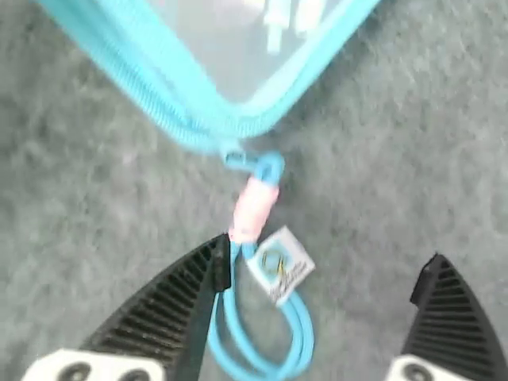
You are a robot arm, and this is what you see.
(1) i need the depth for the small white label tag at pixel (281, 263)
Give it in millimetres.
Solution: 191 millimeters
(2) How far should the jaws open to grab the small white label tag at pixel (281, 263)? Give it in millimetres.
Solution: 30 millimeters
